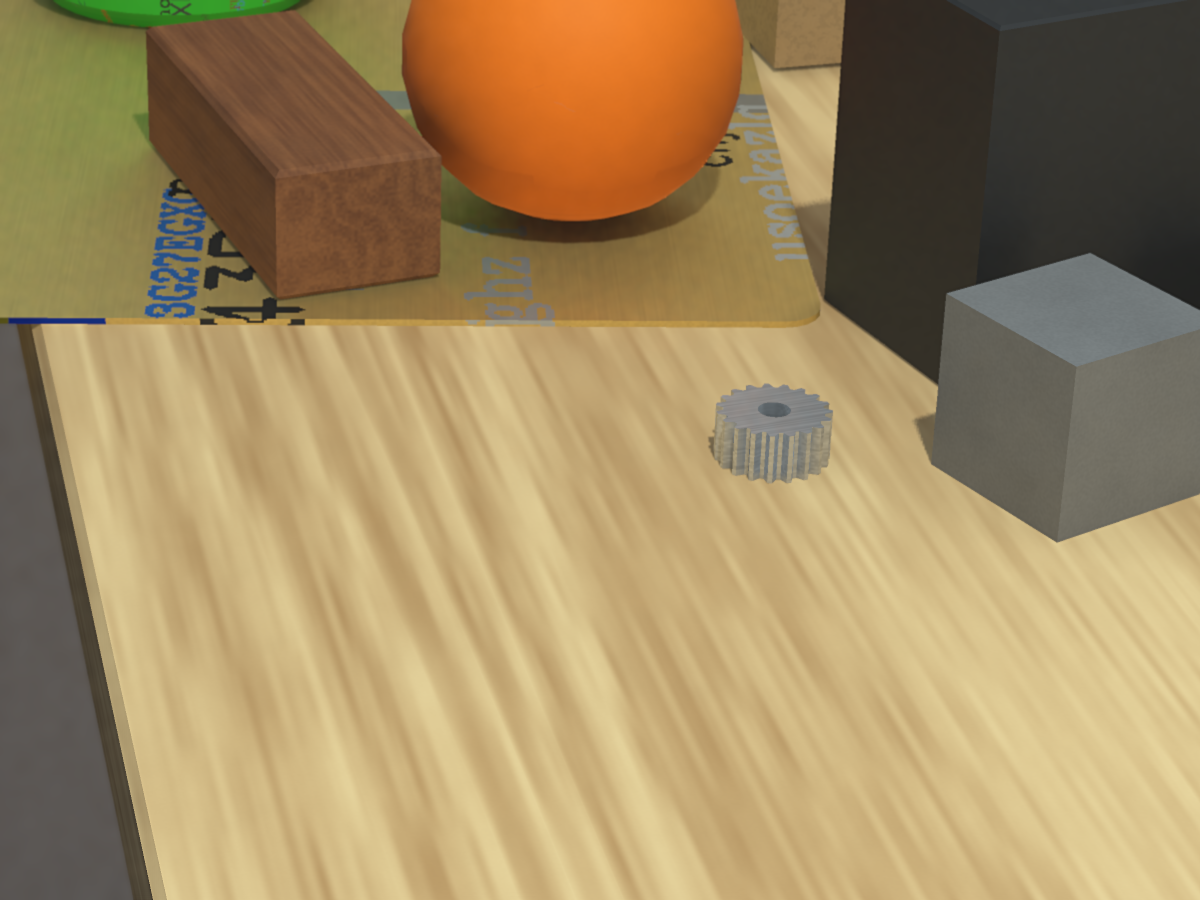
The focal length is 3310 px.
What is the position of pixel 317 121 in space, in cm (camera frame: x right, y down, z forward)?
(-6.5, -7.6, 76.4)

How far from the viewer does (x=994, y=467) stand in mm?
677

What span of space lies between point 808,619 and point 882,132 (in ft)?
0.456

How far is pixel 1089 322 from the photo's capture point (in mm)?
667

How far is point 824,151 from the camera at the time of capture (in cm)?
84.6

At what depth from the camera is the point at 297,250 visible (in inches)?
29.42

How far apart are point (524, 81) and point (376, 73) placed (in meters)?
0.135

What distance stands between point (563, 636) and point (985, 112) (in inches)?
5.92

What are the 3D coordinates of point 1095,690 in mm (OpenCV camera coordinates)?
(92, 45, 617)

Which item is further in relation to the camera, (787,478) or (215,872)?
(787,478)

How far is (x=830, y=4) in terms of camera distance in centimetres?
88.9

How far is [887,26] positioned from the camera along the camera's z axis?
0.717m

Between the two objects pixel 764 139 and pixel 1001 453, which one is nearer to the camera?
pixel 1001 453

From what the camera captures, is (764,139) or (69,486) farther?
(764,139)

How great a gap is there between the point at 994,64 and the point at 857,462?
3.44 inches

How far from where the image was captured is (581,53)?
750mm

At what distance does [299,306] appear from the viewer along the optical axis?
75.0 cm

